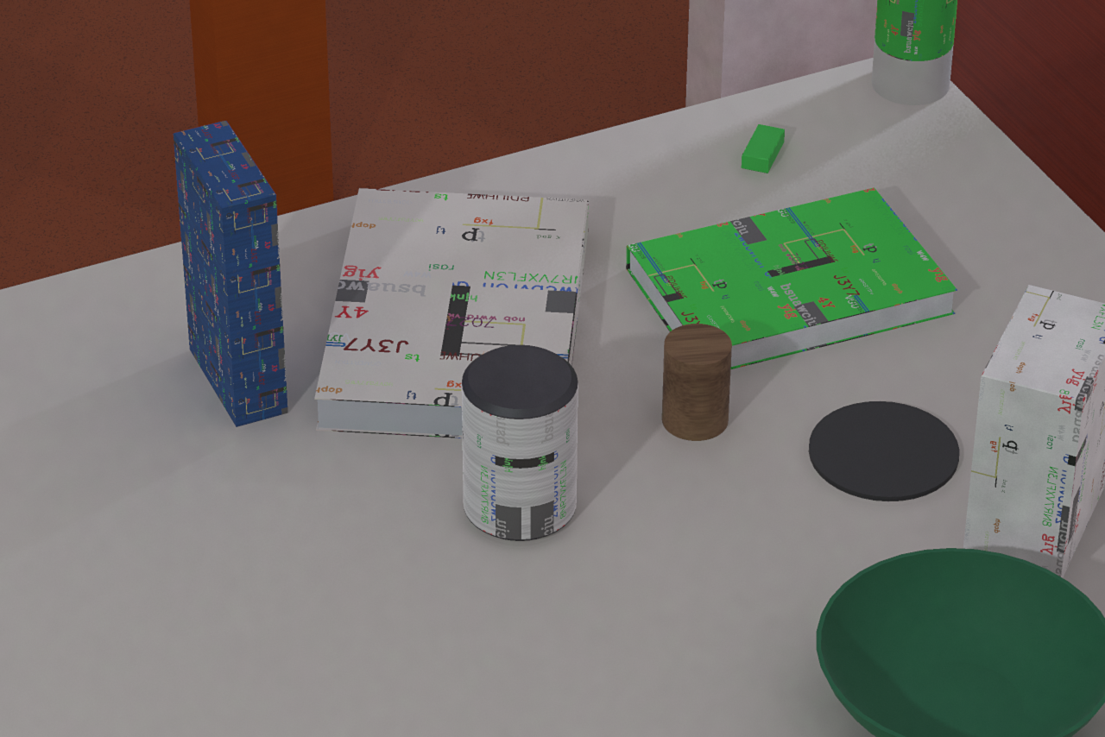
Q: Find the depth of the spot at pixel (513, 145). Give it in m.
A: 4.04 m
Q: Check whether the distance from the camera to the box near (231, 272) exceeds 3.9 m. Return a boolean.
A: false
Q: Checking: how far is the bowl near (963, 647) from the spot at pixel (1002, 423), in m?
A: 0.14 m
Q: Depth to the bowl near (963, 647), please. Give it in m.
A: 2.17 m
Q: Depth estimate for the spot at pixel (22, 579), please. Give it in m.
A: 2.22 m
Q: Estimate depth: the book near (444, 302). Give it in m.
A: 2.41 m
